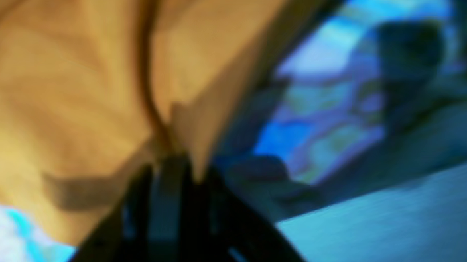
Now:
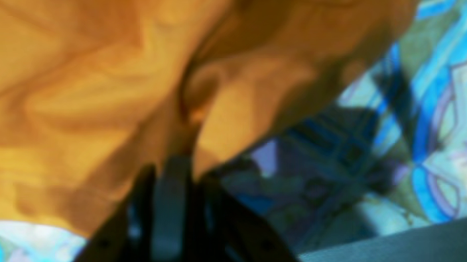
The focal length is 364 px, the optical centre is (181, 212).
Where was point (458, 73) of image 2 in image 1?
out of view
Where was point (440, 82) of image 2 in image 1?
out of view
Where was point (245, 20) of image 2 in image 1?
out of view
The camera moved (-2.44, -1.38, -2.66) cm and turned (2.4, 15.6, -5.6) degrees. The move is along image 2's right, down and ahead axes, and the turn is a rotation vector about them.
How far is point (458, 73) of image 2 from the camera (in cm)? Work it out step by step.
In image 1: out of view, so can't triangulate
Depth by eye ≈ 11.7 cm
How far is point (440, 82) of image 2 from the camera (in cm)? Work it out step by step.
In image 1: out of view, so can't triangulate
Depth by eye ≈ 11.8 cm
